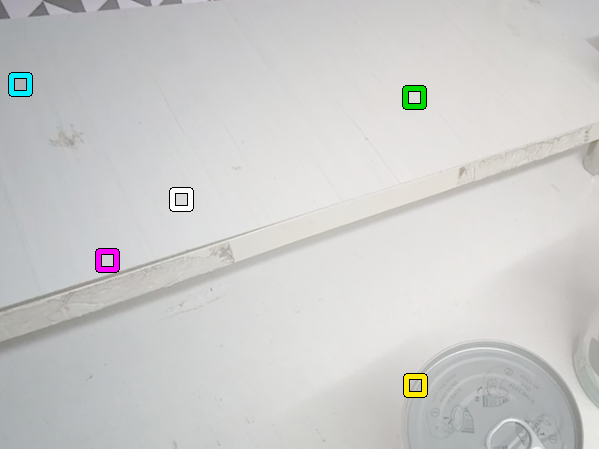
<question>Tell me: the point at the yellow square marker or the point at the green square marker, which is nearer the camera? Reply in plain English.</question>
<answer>The point at the yellow square marker is closer.</answer>
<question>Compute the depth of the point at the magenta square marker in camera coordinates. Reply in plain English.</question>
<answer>Looks like 10.3in.</answer>
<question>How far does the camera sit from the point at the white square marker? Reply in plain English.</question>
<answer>It's roughly 11.3in from the lens.</answer>
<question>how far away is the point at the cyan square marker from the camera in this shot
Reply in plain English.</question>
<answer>Depth: 13.7in.</answer>
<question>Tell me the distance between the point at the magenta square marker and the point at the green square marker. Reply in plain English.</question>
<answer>I get 7.8in.</answer>
